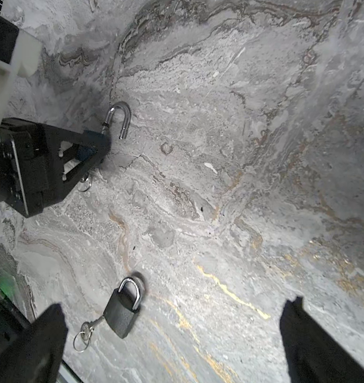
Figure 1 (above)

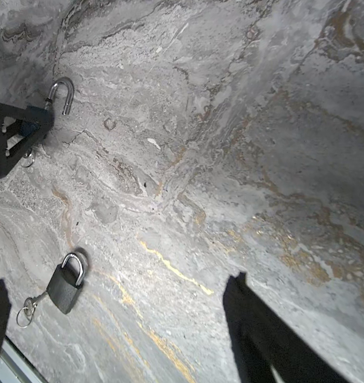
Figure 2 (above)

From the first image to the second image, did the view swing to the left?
no
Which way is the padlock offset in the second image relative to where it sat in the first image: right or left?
left
